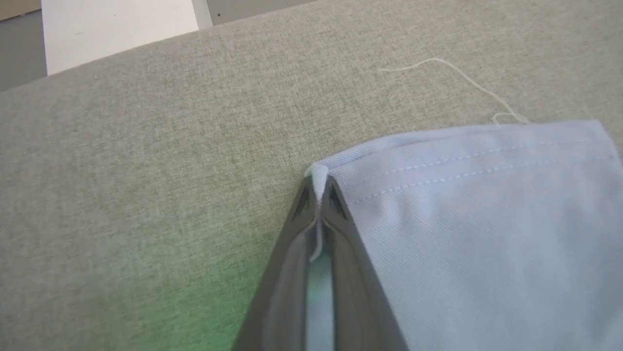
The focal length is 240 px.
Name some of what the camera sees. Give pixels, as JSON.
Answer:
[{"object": "garment", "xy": [463, 220]}, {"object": "loose white thread", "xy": [467, 81]}, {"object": "white panel", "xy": [117, 24]}]

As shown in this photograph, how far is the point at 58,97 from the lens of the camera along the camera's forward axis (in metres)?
0.10

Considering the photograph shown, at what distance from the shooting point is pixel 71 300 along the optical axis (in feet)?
0.26

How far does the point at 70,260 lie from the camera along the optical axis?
82 mm

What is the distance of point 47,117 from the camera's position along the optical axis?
0.10m

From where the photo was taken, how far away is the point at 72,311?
0.258 feet

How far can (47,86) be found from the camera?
4.11 inches

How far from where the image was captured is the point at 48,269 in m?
0.08
